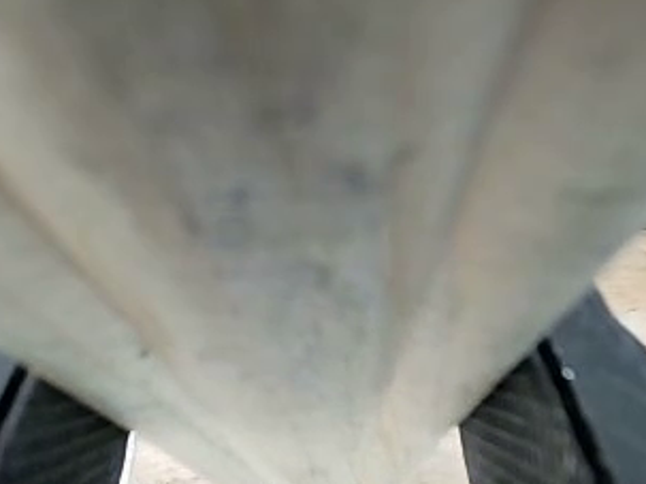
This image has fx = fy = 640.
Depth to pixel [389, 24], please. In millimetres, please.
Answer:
The depth is 34 mm.
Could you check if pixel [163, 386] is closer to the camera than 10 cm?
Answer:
yes
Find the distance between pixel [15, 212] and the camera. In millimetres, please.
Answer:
Pixel [15, 212] sits about 45 mm away.
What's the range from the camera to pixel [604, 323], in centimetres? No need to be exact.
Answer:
Looks like 7 cm.
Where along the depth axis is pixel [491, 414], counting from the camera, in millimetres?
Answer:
That's 73 mm.
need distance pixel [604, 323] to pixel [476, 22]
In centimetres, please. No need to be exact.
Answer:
Estimated: 4 cm.
